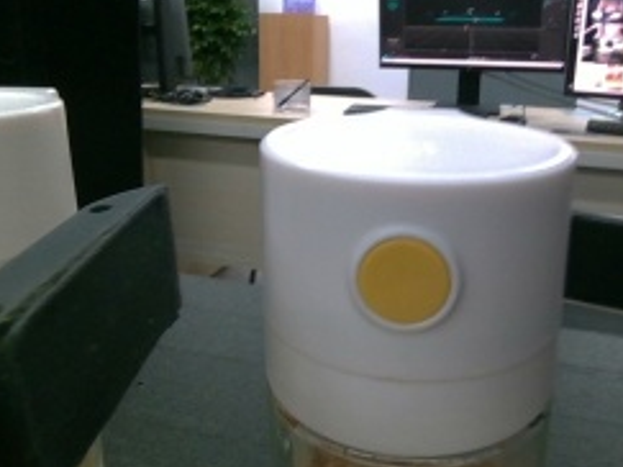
How wide do my fingers need to spread to hold the round yellow button? [m]
=> 0.014 m
What's the camera depth reading for the white-lidded canister @ (x=416, y=196)? [m]
=> 0.080 m
For this image, determine the depth of the round yellow button. [m]
=> 0.083 m
